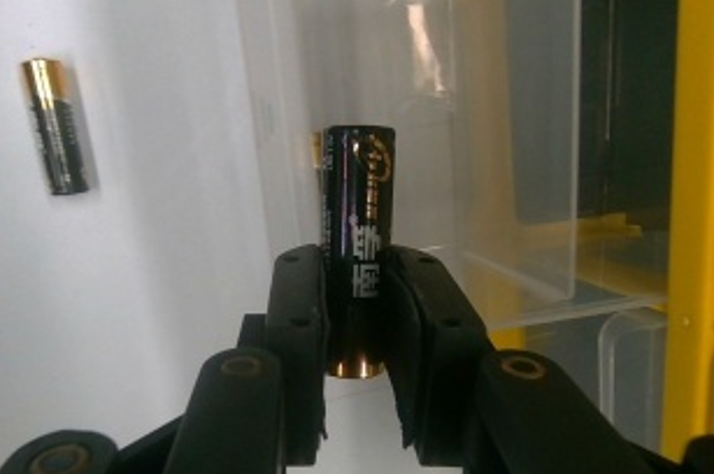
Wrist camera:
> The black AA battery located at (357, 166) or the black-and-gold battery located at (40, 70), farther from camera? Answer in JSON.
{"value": "black-and-gold battery"}
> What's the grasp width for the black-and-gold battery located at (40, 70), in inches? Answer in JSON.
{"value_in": 0.5}
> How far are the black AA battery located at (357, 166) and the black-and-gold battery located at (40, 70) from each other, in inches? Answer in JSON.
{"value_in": 5.7}
